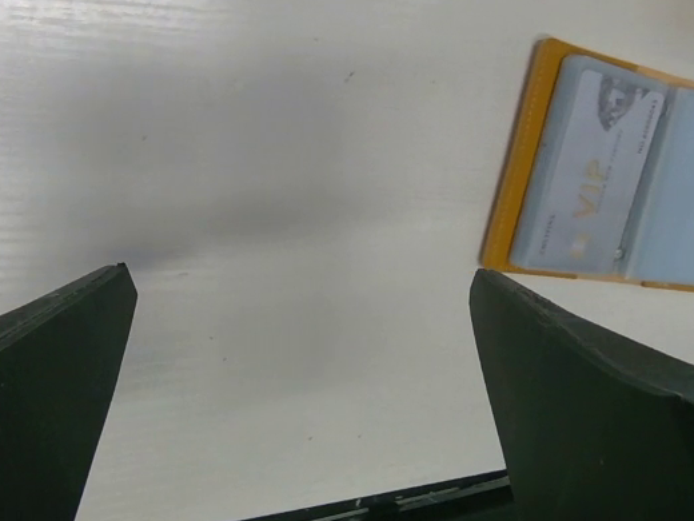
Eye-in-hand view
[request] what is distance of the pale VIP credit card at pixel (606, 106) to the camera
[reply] 0.253 meters
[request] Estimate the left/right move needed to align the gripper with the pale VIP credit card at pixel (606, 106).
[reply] 0.128 meters right
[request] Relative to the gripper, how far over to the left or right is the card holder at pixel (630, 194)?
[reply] 0.149 meters right
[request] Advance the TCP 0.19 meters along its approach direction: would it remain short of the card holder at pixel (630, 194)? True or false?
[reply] False
